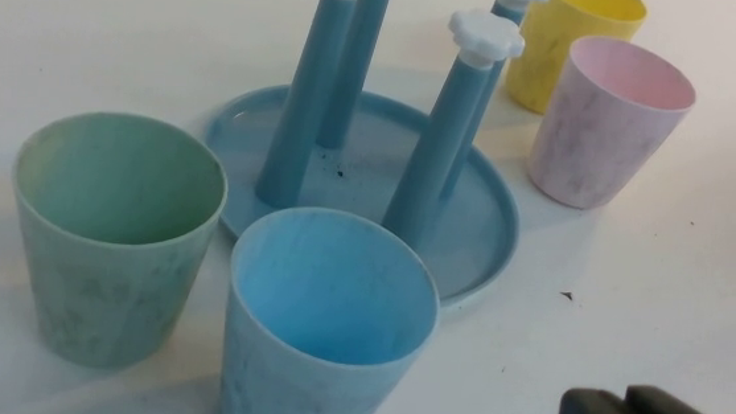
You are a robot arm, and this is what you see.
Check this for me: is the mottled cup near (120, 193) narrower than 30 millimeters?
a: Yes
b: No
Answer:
b: No
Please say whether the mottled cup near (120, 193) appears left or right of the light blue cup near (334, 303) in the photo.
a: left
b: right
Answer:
a: left
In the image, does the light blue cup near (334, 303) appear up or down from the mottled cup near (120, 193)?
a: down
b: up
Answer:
a: down
